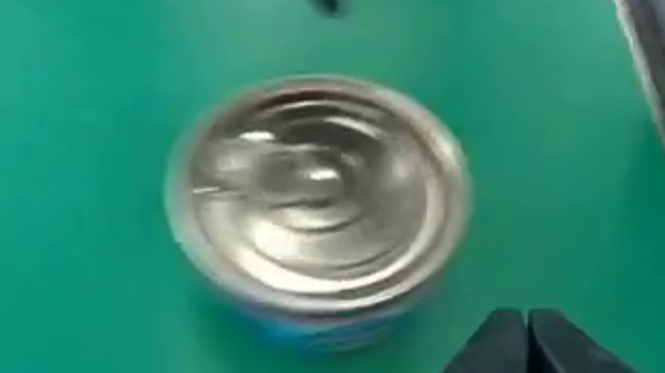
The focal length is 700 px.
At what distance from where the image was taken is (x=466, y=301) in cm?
23.6

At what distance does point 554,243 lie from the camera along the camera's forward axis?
0.825ft

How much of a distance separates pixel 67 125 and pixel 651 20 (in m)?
0.264

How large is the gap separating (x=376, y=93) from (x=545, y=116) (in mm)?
101

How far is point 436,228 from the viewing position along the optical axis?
20.2 centimetres

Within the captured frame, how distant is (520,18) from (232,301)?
205 millimetres

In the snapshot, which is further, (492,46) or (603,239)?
(492,46)

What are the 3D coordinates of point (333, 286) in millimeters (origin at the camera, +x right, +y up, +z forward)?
(1, -27, 190)

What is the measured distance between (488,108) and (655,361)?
12.3 centimetres

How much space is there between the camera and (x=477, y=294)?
23.8cm

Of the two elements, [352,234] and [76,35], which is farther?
[76,35]

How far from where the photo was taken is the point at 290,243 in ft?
0.646

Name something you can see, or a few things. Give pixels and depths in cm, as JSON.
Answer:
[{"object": "tin", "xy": [320, 206], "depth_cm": 20.4}]

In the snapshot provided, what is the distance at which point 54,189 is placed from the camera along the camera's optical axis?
0.255 metres

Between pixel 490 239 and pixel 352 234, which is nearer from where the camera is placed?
pixel 352 234

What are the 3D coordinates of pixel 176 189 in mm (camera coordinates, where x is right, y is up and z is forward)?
(-42, -1, 205)

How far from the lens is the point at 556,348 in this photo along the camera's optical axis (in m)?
0.084

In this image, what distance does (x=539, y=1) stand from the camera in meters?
0.331
